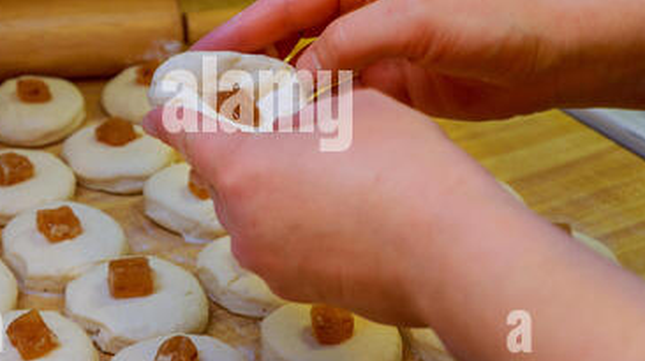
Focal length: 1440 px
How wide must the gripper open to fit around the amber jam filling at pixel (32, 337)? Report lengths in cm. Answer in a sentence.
For the amber jam filling at pixel (32, 337), the width is 2.0 cm.

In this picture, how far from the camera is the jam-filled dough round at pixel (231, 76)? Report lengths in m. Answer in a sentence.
The distance from the camera to the jam-filled dough round at pixel (231, 76) is 0.571 m.

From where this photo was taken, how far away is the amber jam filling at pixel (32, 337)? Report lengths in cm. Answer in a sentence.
The distance from the camera to the amber jam filling at pixel (32, 337) is 59.4 cm.

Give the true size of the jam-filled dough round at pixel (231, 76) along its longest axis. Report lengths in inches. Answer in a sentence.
The estimate for the length of the jam-filled dough round at pixel (231, 76) is 2.4 in.

